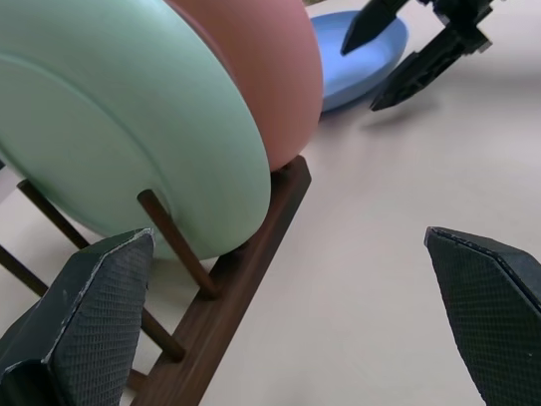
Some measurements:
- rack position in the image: (223,295)
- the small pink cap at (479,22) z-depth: No small pink cap visible.
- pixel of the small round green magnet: Not in view.
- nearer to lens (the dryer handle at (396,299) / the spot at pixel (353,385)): Not in the image.
